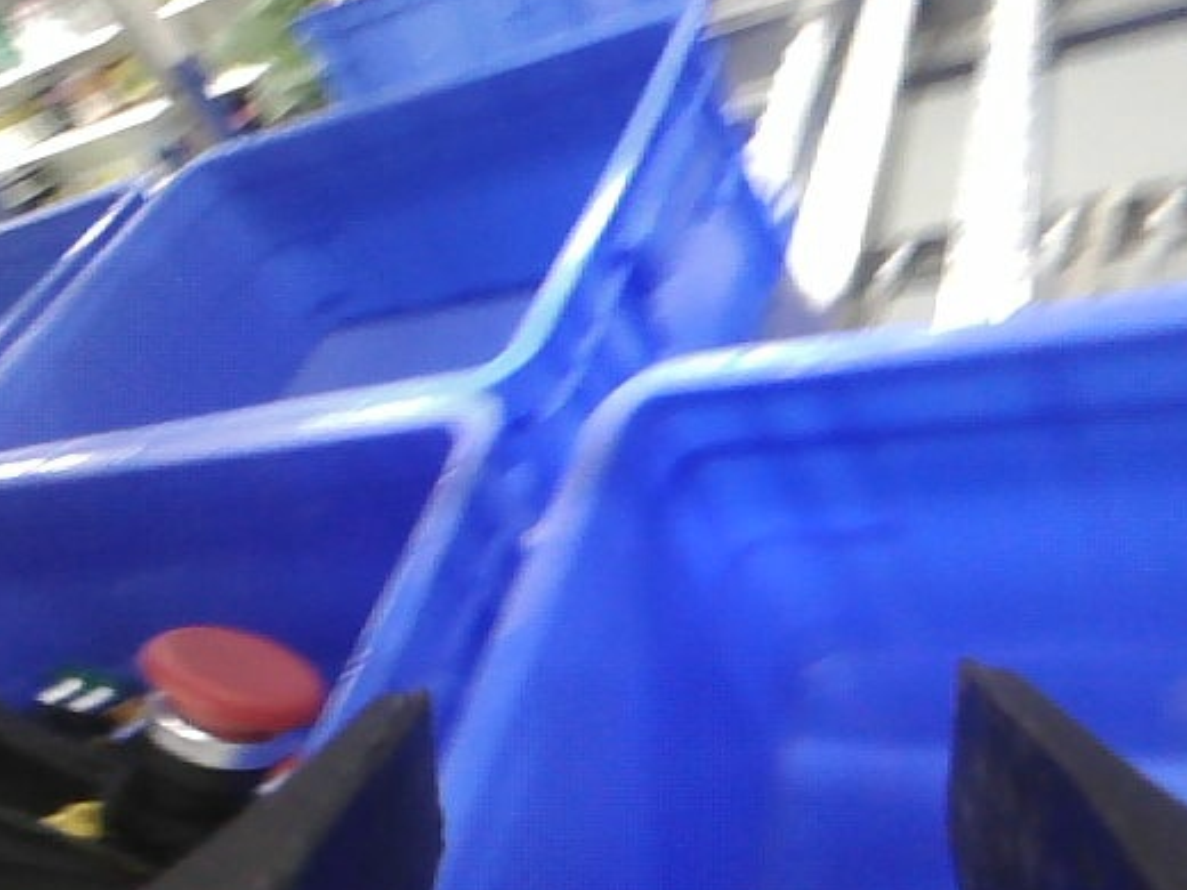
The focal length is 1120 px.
Which is nearer in depth, the blue crate at (x=1128, y=503) or the red button at (x=231, y=681)?
=> The red button.
